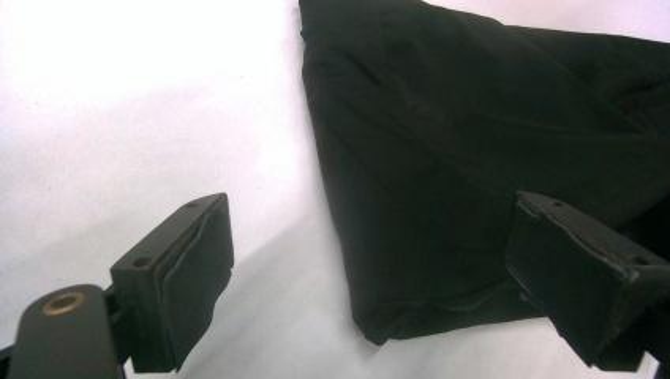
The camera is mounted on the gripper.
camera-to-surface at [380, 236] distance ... 134 mm
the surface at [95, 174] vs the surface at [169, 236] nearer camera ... the surface at [169, 236]
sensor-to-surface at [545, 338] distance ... 149 mm
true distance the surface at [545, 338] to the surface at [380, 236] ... 89 mm
